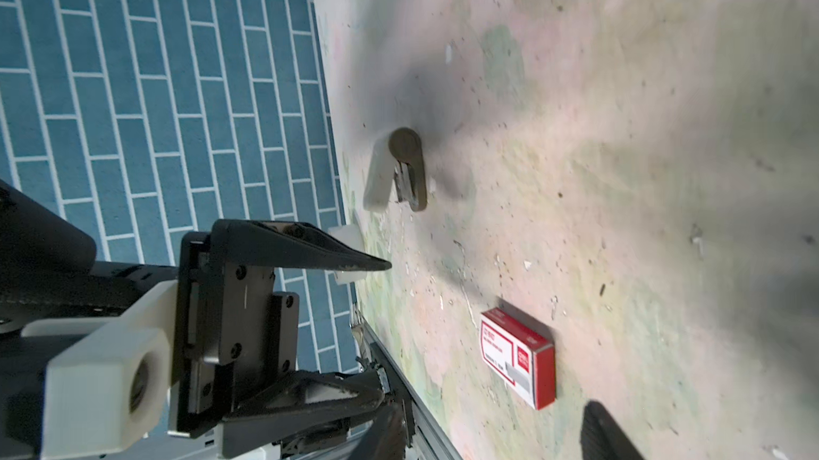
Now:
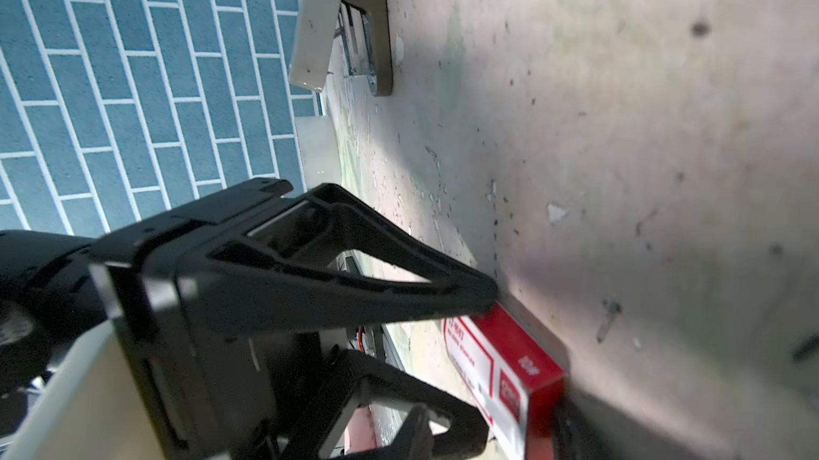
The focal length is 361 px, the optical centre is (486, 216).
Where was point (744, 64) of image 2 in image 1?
[571, 206]
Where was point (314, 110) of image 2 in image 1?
[337, 220]
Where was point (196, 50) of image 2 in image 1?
[246, 182]
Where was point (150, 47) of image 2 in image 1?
[211, 184]
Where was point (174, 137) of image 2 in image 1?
hidden
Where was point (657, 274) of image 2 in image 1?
[564, 279]
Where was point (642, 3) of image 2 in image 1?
[544, 184]
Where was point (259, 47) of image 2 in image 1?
[294, 174]
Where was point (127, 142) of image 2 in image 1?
hidden
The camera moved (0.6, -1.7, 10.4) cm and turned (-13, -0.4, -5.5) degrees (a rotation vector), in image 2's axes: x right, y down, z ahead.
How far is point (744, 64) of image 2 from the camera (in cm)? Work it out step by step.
Match in image 1: (571, 206)
Lens distortion: small, but non-square pixels can throw off triangulation
Depth by eye ≈ 4.6 cm
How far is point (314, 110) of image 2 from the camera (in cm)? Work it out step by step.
Match in image 1: (337, 220)
Lens distortion: small
Corrected for the turn = (337, 220) rotated by (13, 0.4, 5.5) degrees = (340, 122)
Shift in x = 340 - 314 = 26 px
Pixels from centre = 340 - 486 = -146 px
Depth = (focal length * move right - pixels from centre * move ahead) / shift = (361 * 0.6 - (-146) * 10.4) / 26 = (216.6 - (-1518.4)) / 26 = 1735 / 26 = 66.7 cm
